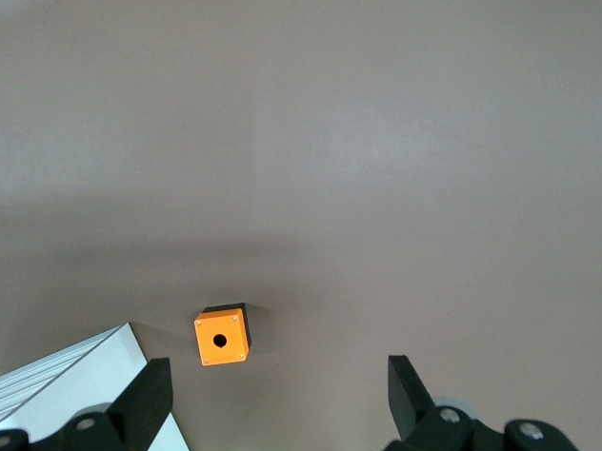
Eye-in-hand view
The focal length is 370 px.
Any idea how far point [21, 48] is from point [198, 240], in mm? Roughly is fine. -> about 426 mm
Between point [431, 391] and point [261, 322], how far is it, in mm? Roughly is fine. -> about 329 mm
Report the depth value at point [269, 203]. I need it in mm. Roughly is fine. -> about 624 mm
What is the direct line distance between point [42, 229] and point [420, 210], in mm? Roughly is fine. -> about 653 mm
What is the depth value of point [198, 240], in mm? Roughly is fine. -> about 635 mm
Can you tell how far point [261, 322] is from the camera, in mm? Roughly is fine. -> about 648 mm
